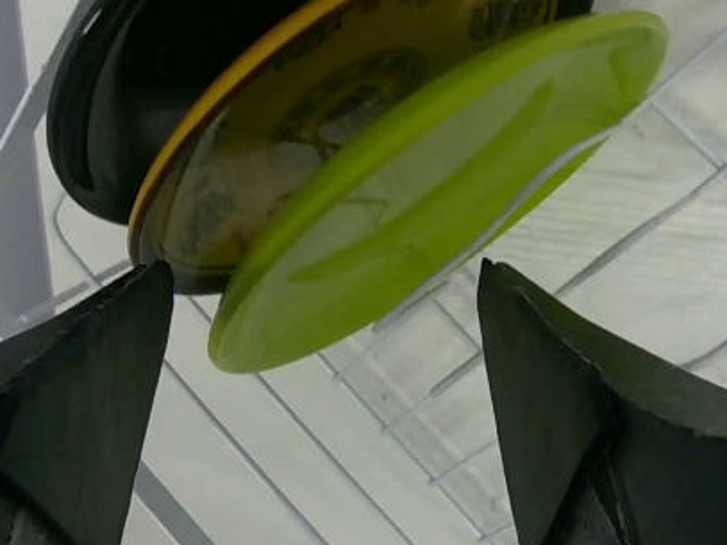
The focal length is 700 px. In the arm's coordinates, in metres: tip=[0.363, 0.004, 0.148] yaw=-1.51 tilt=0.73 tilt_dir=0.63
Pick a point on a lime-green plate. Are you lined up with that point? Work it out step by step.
Lime-green plate: pixel (431, 176)
Spot straight below the gripper: (394, 248)
Gap right in the image ≈ 0.012 m
Gap up in the image ≈ 0.023 m
Image right, in the arm's axes = (cos(yaw), sin(yaw)) = (cos(-1.51), sin(-1.51)) = (0.061, -0.998)
Image up, in the arm's axes = (-sin(yaw), cos(yaw)) = (0.998, 0.061)
Move = gap right · image right + gap up · image up = 0.012 · (0.061, -0.998) + 0.023 · (0.998, 0.061) = (0.024, -0.011) m
New position = tip + move = (0.363, 0.004) + (0.024, -0.011) = (0.387, -0.007) m
Length of the move = √(0.024² + (-0.011)²) = 0.026 m
Lined up (within 0.02 m)? 0.026 ≥ 0.02, so no
